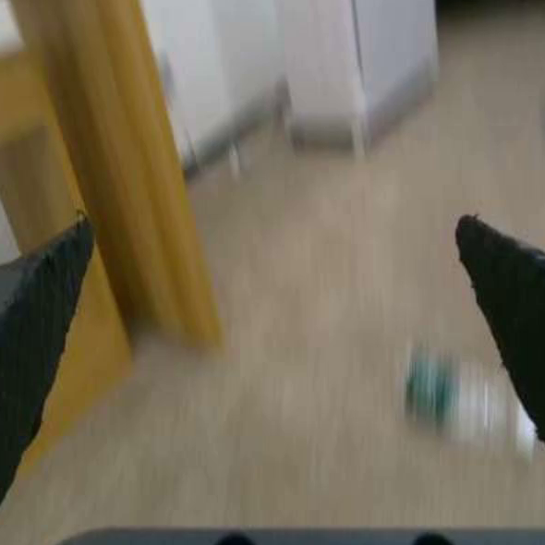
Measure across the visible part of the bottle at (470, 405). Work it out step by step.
True size ≈ 10.0 cm
Edges: (460, 441), (481, 367)
Size in pixels = sqrt((481 - 460)^2 + (441 - 367)^2) = 77 px
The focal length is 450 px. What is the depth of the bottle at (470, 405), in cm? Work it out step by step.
Depth = focal length * true size / size in pixels = 450 * 10.0 / 77 = 58.4 cm
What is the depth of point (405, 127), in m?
1.35
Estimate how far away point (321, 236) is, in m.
1.01
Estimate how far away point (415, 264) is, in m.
0.83
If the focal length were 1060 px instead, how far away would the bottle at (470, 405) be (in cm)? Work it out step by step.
Depth = focal length * true size / size in pixels = 1060 * 10.0 / 77 = 137.7 cm
